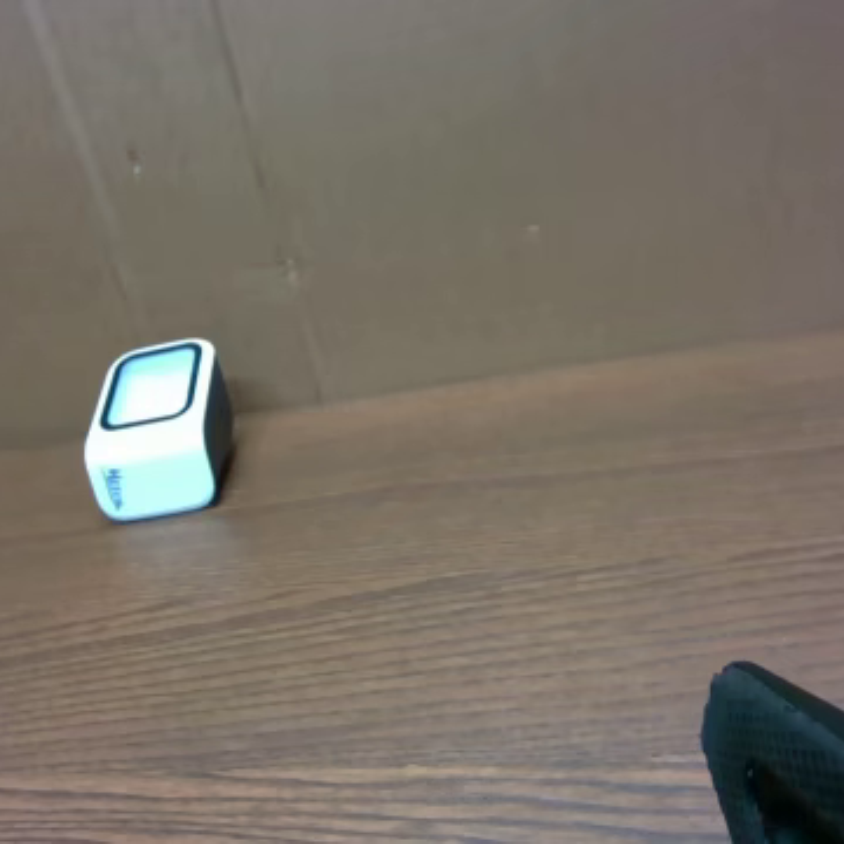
Query: For a 200 millimetres opening, is the small white scanner seen at column 160, row 423 narrow enough? (yes/no)
Result: Yes.
Query: What depth would a depth sensor at the camera report for the small white scanner seen at column 160, row 423? [millimetres] Tell me briefly.
Result: I'd say 530 millimetres.
